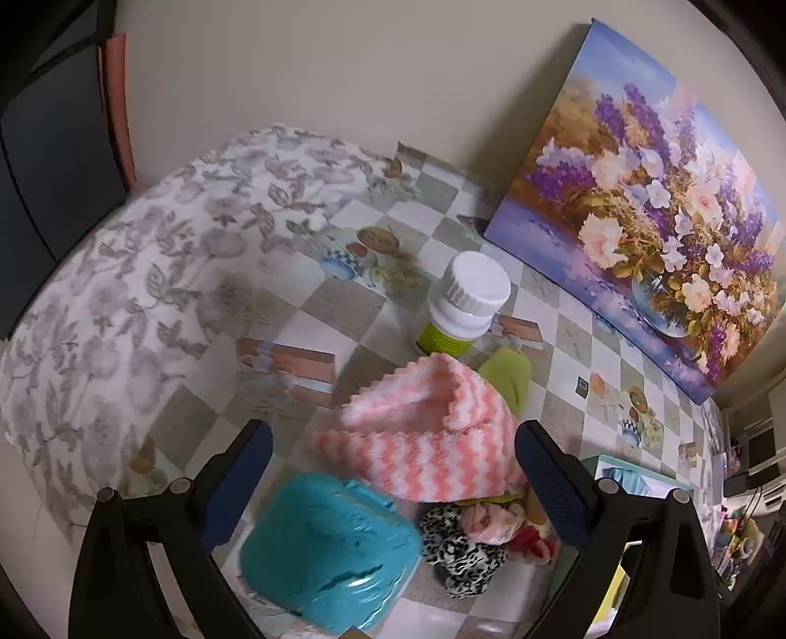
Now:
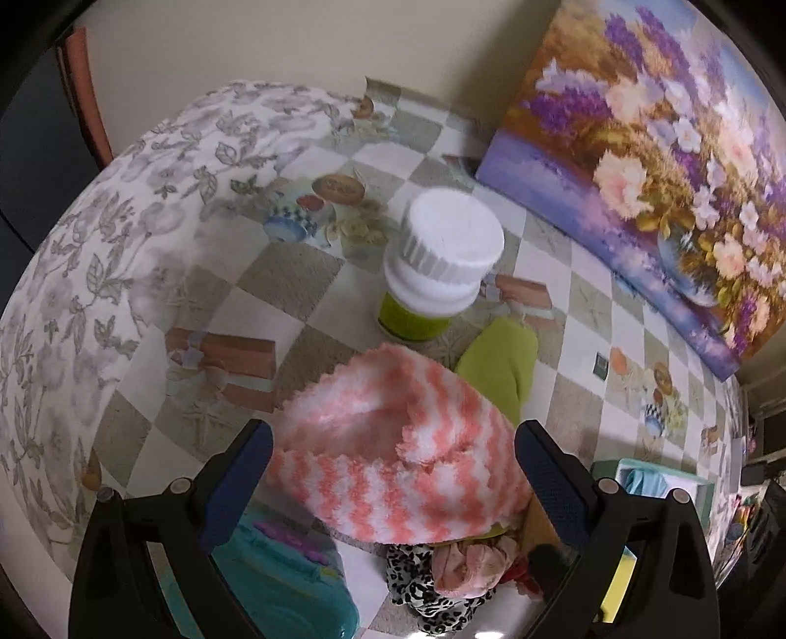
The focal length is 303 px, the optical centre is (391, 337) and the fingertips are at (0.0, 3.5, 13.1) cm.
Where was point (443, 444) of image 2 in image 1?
[474, 417]
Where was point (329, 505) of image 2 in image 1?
[388, 470]
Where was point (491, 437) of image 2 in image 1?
[503, 418]
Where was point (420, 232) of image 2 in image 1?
[459, 277]
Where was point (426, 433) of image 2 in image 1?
[464, 407]
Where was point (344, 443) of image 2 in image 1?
[399, 425]
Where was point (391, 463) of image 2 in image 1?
[439, 432]
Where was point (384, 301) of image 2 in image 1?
[426, 327]
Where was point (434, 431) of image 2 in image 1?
[469, 407]
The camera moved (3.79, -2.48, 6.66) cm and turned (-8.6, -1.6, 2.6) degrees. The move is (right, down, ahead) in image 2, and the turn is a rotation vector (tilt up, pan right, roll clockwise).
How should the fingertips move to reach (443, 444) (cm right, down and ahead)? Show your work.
Same point in image 1: (474, 417)
Lens distortion: small
Corrected for the turn = (474, 417) rotated by (8.6, 1.6, -2.6) degrees = (483, 366)
Shift in y = 366 − 444 = -78 px
Pixels from centre = 366 − 337 = 29 px
Depth = (focal length × move down − pixels from centre × move ahead) ÷ shift = (303 × (-2.48) − 29 × 6.66) ÷ (-78) = (-751.44 − 193.14) ÷ (-78) = -944.58 ÷ (-78) = 12.1 cm
Right of the camera ≈ 2.2 cm
Down from the camera ≈ 4.5 cm
Offset = (right, down, depth) − fingertips = (2.2, 4.5, 12.1) − (0.0, 3.5, 13.1) = (2.2, 1.0, -1.0) cm
Would closing now pinch that exact spot? maybe
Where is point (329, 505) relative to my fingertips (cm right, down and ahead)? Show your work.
Same point in image 1: (388, 470)
Lens distortion: too large to triangulate
Estimated depth ≈ 13.2 cm
Right of the camera ≈ -3.1 cm
Down from the camera ≈ 8.4 cm
Offset = (right, down, depth) − fingertips = (-3.1, 8.4, 13.2) − (0.0, 3.5, 13.1) = (-3.1, 4.9, 0.1) cm
Would closing now pinch that exact spot? no
